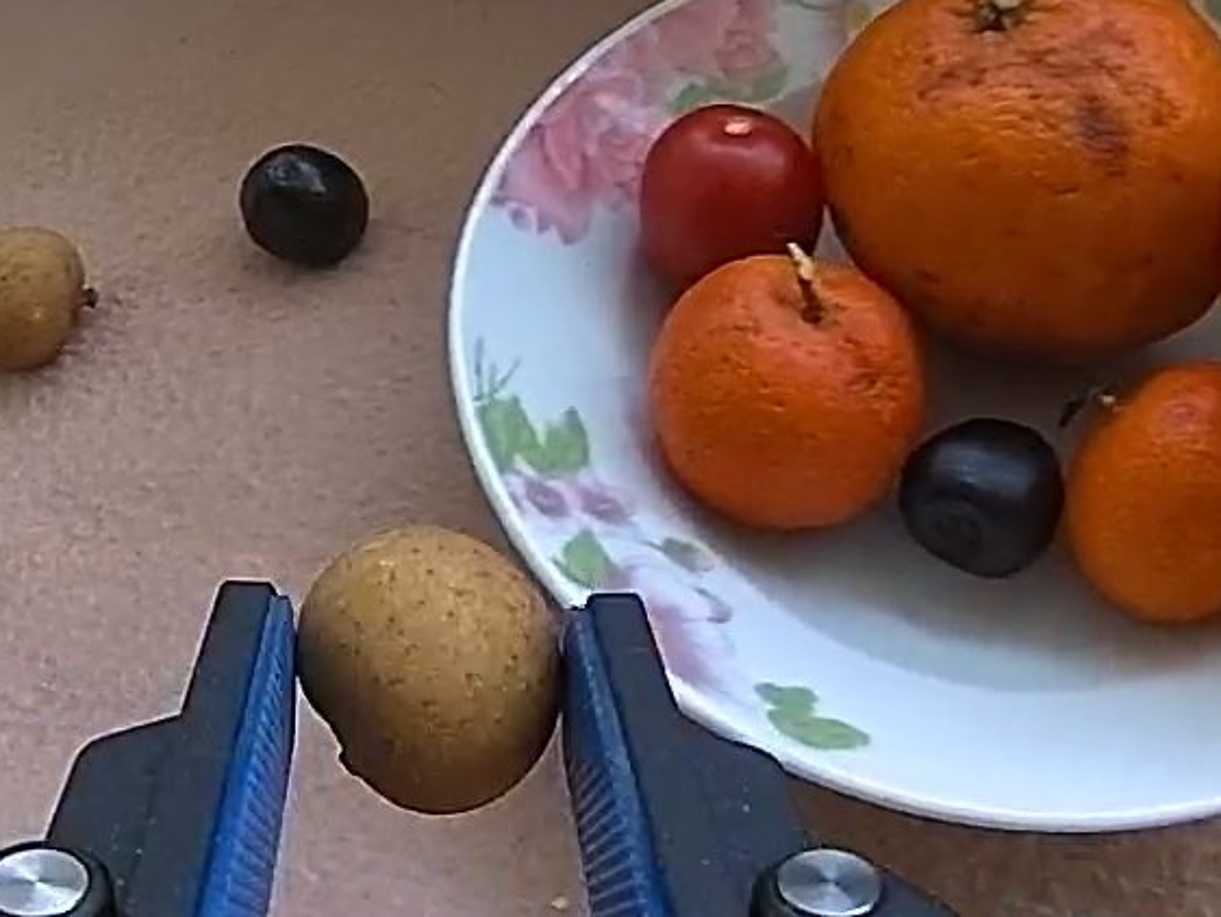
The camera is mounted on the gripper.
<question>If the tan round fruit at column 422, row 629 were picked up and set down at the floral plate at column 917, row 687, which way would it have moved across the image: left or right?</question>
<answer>Right.</answer>
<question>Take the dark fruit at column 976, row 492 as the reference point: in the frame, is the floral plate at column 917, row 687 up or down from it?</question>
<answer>Down.</answer>
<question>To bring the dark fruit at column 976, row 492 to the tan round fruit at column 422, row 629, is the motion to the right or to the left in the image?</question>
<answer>Left.</answer>
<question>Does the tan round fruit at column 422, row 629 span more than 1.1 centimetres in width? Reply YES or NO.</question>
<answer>YES.</answer>
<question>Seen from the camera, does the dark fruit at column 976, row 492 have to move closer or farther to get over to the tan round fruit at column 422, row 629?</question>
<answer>Closer.</answer>
